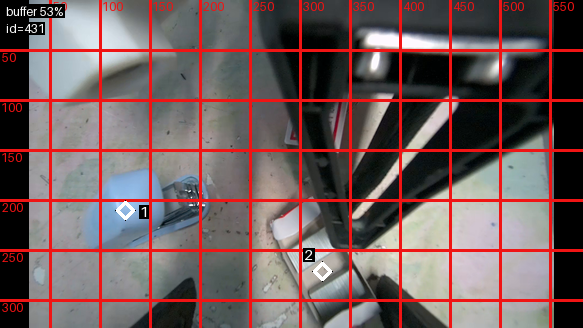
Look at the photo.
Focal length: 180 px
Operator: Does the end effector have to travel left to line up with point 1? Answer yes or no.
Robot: yes
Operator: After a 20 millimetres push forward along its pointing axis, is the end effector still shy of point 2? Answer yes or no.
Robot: no
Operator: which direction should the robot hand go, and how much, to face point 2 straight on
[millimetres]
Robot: Move 22 millimetres right and 1 millimetre up.
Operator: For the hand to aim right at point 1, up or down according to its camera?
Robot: Up from the camera's view.
